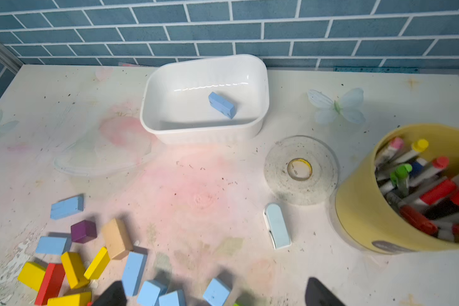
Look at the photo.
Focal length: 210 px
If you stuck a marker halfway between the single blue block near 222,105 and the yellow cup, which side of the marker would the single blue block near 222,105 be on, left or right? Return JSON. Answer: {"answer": "left"}
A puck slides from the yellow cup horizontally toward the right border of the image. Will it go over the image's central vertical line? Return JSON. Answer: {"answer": "no"}
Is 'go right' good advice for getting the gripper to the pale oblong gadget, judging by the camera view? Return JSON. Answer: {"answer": "yes"}
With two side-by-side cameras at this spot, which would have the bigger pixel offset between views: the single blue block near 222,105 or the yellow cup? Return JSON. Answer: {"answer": "the yellow cup"}
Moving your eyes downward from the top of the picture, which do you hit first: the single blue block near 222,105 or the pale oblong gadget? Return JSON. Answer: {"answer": "the single blue block"}
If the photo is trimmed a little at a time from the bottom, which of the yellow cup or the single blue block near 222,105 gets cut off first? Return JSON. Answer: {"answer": "the yellow cup"}
